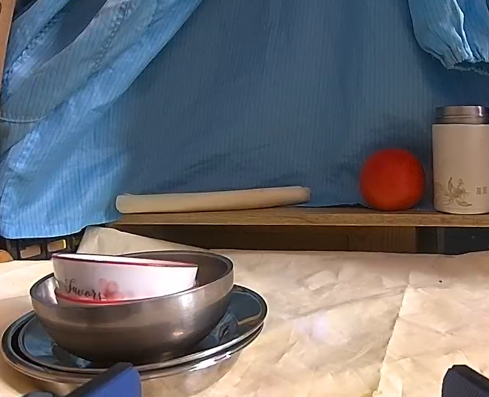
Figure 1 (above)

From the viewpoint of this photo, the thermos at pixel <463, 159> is 421 mm away.
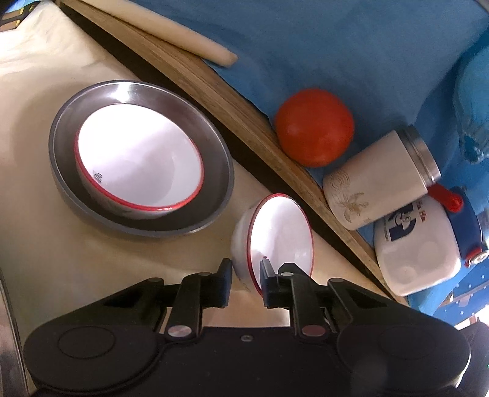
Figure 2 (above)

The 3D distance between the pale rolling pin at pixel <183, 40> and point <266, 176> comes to 158 mm.
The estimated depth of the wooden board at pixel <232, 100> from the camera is 184 mm.
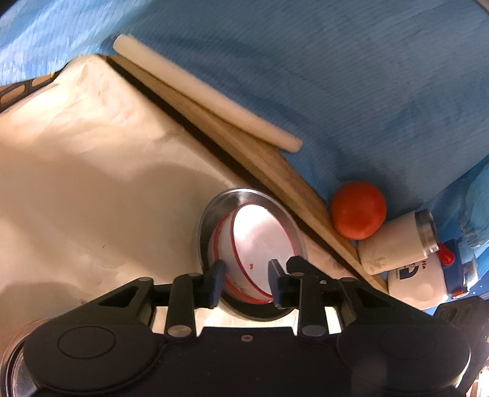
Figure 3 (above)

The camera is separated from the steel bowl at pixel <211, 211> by 187 mm.
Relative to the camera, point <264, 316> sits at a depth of 176 mm.
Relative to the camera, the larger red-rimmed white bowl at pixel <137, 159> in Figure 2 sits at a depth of 150 mm.
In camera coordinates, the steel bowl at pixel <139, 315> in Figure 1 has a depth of 228 mm.
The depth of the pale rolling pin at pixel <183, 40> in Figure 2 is 162 mm.
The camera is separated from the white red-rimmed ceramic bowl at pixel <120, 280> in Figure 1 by 234 mm.
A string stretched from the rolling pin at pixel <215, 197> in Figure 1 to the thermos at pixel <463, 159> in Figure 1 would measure 278 mm.
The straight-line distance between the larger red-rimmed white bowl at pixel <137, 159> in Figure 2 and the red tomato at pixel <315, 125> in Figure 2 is 138 mm.
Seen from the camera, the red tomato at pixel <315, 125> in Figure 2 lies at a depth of 169 mm.
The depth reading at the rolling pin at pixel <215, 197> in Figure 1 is 546 mm.
